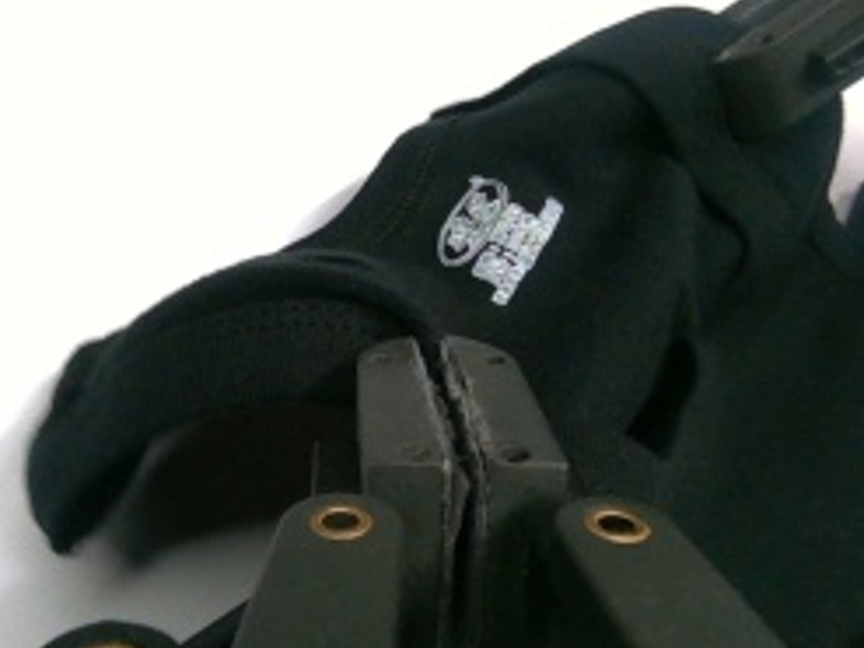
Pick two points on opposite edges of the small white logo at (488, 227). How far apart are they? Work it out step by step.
Actual span ≈ 2.2 cm
Endpoints: (457, 206), (535, 259)
Span in the image = √((535 − 457)² + (259 − 206)²) = 94 px
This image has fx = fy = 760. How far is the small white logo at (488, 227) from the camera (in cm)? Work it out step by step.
Depth = focal length × actual span ÷ span in the image = 760 × 2.2 ÷ 94 = 17.8 cm
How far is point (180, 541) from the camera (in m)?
0.170
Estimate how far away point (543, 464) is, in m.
0.082
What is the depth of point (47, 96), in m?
0.240
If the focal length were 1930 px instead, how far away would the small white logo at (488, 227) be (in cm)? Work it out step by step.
Depth = focal length × actual span ÷ span in the image = 1930 × 2.2 ÷ 94 = 45.2 cm
